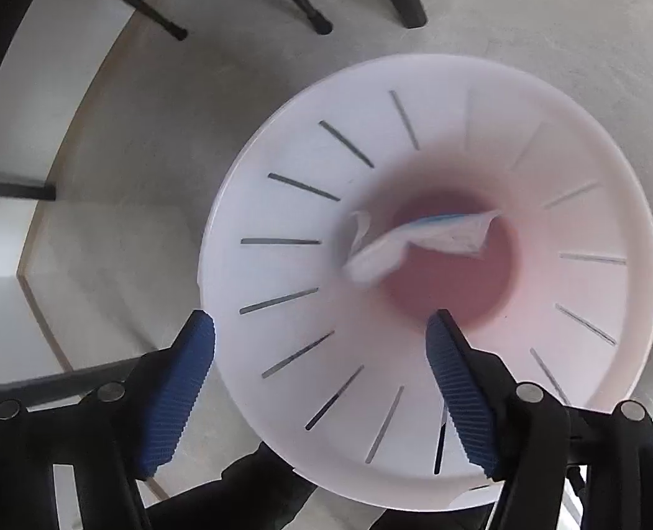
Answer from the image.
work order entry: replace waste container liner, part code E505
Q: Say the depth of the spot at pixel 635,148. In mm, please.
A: 528 millimetres
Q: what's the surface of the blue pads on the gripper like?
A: ridged, with fine parallel lines
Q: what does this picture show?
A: it's a view down into a round, pale pinkish-white bin with a crumpled white piece of something inside, and two gripper fingers at the edge of the frame.
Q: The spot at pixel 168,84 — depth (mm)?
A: 881 millimetres
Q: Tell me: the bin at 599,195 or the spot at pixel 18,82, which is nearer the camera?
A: the bin at 599,195
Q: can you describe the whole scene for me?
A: a gripper with black fingers and blue pads is held above a round, slotted container standing on a grey floor. a crumpled white item with a bit of blue is down in the container. some dark legs or feet of furniture show along the top, and there's a pale wall on the left.
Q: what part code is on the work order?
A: the part code is E505.
